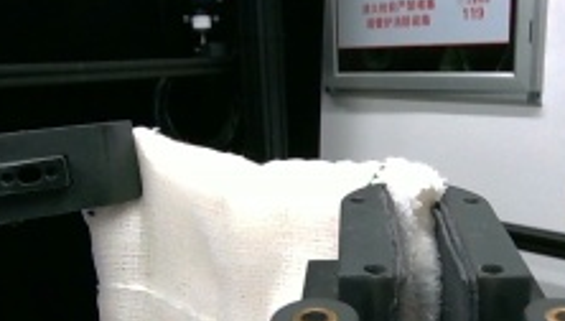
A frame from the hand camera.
### Which is closer to the camera if you compare the spot at [395, 47] and the spot at [327, 156]?
The spot at [395, 47], I think.

### Answer this for the image: the cloth at [207, 273] closer to the camera than the spot at [49, 314]? (Y/N)
Answer "none" if you can't see it.
Y

### Need depth of the spot at [352, 42] from the camera. Round it.
It's roughly 1.5 m from the lens.

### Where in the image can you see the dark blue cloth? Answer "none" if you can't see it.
none

